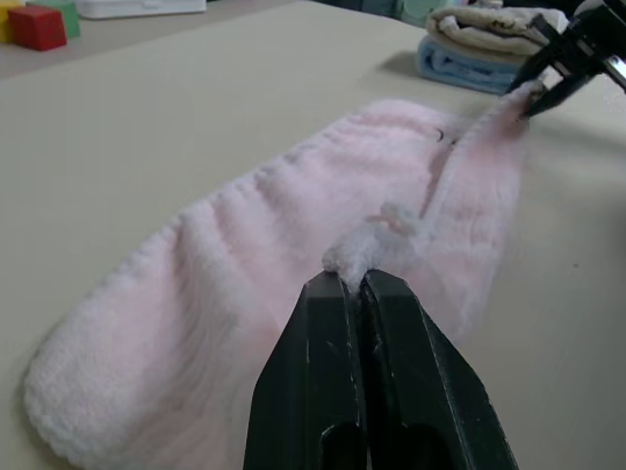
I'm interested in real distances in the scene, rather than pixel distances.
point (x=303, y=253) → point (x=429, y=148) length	19.4 cm
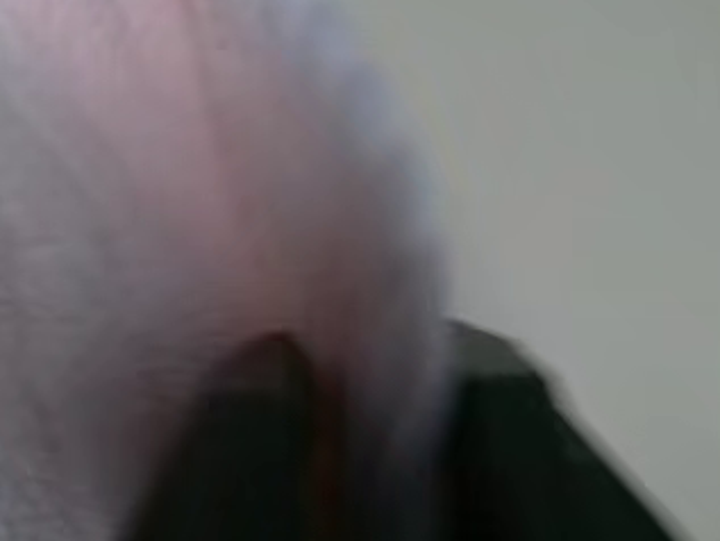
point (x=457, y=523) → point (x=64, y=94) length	7.2 cm
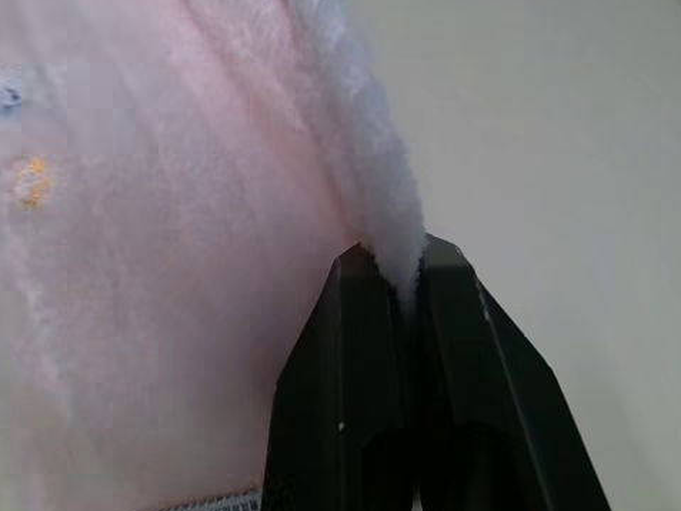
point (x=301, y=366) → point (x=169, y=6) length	9.4 cm
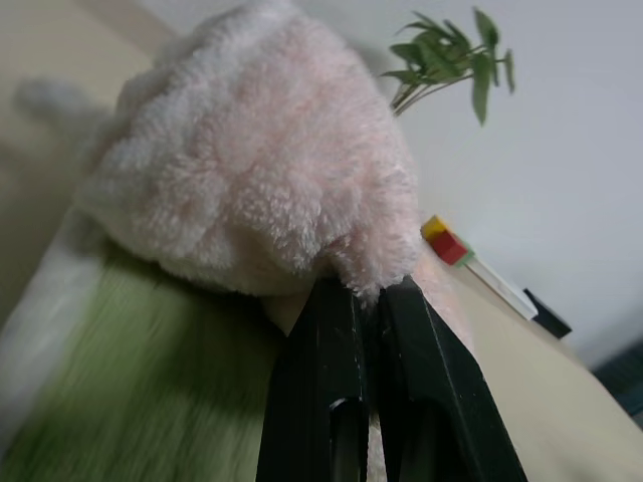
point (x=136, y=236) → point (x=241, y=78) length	3.9 cm
